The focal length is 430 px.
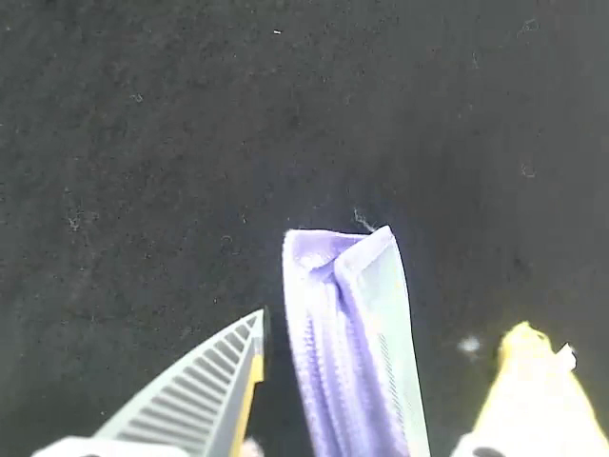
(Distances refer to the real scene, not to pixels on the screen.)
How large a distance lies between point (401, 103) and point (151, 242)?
18.1 cm

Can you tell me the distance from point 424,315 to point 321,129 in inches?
6.23

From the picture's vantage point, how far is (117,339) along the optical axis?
25.4 cm

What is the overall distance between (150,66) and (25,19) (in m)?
0.062

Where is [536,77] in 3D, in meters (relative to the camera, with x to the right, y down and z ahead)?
(0.175, -0.107, 0.315)

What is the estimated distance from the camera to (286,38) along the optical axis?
0.837ft

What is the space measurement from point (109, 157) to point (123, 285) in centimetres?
7.3

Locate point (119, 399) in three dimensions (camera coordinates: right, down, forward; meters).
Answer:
(-0.105, 0.104, 0.260)

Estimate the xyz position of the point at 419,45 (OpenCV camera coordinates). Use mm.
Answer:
(81, -117, 282)

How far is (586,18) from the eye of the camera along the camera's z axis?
1.048 ft

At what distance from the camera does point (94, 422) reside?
25.8 centimetres

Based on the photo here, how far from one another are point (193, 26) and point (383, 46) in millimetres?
117

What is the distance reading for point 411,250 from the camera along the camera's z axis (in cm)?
30.7

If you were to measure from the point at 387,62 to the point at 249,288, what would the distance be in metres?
0.169

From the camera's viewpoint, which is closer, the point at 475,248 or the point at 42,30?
the point at 42,30

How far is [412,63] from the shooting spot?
0.283 m

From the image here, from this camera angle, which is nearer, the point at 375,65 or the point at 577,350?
the point at 375,65

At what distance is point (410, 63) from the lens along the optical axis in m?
0.283

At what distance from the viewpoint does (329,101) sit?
270 millimetres

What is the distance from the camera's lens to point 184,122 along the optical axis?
245mm

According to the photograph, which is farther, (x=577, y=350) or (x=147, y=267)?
(x=577, y=350)
